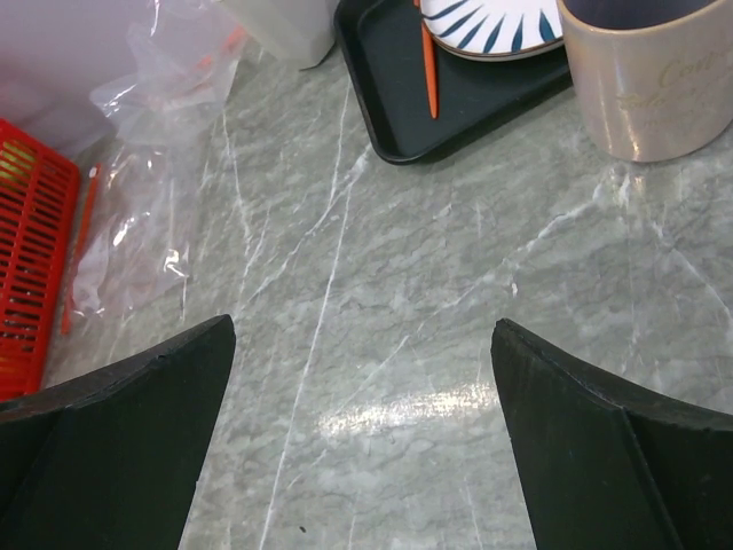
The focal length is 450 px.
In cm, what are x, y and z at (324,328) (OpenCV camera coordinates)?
(-4.2, 4.6, 37.4)

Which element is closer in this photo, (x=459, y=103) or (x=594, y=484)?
(x=594, y=484)

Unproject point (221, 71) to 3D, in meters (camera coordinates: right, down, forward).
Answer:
(-0.191, -0.250, 0.555)

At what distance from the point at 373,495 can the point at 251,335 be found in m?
0.182

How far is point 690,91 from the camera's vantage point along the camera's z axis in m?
0.217

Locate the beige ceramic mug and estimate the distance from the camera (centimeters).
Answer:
(647,86), 21.7 centimeters

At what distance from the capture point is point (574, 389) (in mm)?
88

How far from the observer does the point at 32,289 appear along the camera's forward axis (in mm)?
595

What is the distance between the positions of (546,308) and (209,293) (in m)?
0.330

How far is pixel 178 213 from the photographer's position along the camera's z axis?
1.758ft

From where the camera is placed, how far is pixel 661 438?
6.0 cm

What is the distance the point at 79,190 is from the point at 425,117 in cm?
59.4

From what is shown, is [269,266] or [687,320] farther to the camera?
[269,266]

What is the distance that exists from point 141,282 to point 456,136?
1.333 ft

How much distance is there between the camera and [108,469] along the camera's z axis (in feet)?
0.270

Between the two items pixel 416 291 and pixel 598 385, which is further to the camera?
pixel 416 291

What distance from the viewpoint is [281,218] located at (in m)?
0.441

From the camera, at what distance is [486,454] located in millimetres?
279
